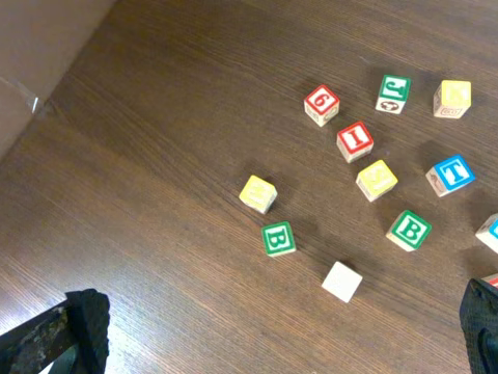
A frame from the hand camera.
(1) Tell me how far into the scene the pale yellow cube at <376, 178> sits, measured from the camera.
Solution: about 35.8 cm
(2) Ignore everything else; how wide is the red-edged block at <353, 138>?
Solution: about 3.7 cm
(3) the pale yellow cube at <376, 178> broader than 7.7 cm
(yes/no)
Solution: no
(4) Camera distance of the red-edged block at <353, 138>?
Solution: about 37.3 cm
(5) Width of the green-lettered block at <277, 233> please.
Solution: about 3.0 cm
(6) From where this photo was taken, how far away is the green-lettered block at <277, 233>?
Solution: about 35.7 cm
